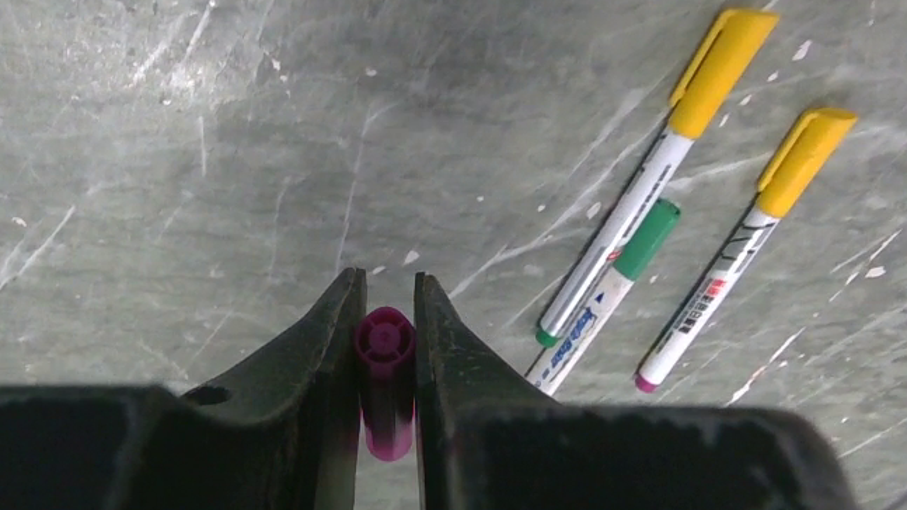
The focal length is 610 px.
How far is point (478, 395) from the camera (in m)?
0.075
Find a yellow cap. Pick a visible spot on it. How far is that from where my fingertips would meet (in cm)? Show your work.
Where the fingertips would meet: pixel (394, 281), depth ≈ 14.9 cm
Yellow cap: pixel (740, 30), depth ≈ 17.4 cm
Ahead = object depth - fingertip depth = 17.4 - 14.9 = 2.5 cm
Right of the fingertips ≈ 9.9 cm
Down from the fingertips ≈ -6.9 cm
Total distance = √(ahead² + right² + down²) = √(2.5² + 9.9² + (-6.9)²) = 12.3 cm
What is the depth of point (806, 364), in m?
0.294
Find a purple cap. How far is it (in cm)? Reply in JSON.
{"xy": [373, 331], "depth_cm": 10.1}
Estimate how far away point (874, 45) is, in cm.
19.4
